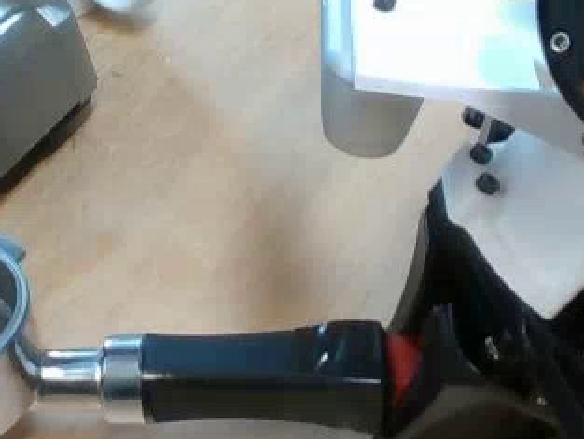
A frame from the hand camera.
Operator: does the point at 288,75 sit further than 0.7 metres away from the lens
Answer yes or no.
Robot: no
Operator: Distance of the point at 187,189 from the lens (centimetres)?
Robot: 45.0 centimetres.
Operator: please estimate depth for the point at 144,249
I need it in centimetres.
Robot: Maybe 42.4 centimetres.
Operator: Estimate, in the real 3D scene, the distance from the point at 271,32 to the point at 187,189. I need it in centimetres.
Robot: Roughly 12.0 centimetres in a straight line.
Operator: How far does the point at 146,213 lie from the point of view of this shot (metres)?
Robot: Its depth is about 0.439 metres.
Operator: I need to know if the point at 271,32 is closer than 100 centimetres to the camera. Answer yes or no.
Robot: yes
